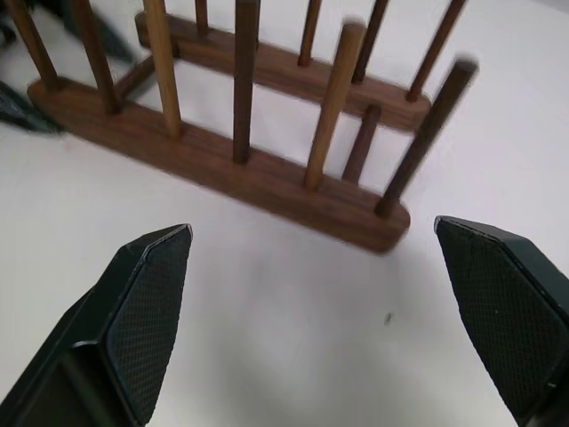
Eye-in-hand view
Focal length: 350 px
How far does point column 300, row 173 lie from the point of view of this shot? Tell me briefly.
About 17.1 cm.
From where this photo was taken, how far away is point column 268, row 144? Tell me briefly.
Looks like 21.0 cm.
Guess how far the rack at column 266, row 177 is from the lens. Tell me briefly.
About 16.9 cm.
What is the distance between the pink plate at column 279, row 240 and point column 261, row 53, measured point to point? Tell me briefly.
No pink plate in view, so I can't say.
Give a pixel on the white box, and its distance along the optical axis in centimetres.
No white box in view, so I can't say.
